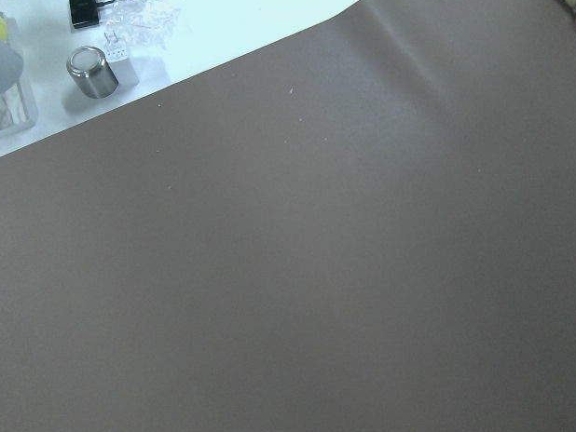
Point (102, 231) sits 47cm from the camera.
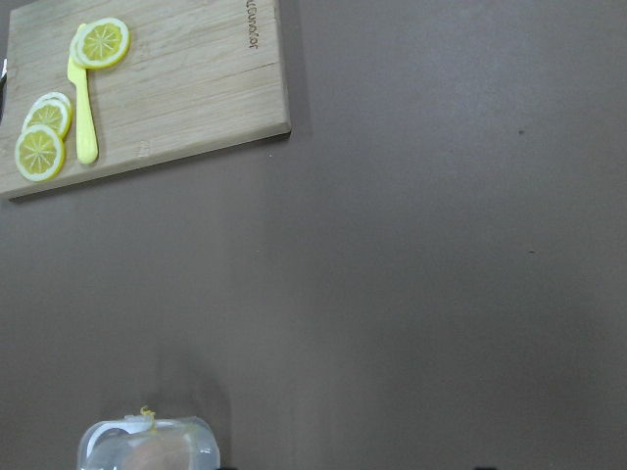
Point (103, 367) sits 41cm from the camera.
